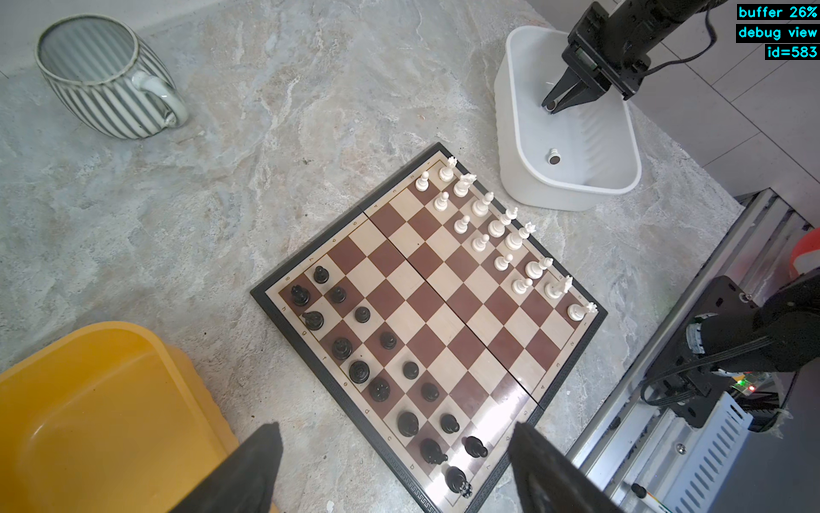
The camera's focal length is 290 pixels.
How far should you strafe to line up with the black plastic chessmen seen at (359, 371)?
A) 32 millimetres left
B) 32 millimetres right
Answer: A
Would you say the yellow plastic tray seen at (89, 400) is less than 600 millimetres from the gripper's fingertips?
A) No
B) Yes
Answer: B
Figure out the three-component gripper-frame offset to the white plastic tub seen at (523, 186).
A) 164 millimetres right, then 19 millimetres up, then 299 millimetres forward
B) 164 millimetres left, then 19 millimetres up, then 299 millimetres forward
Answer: A
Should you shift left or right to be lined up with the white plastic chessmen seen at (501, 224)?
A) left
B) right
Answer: B
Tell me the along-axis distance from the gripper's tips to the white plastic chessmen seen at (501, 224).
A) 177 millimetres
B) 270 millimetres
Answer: B
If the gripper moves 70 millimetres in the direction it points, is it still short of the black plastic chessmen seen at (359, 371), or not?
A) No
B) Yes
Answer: B
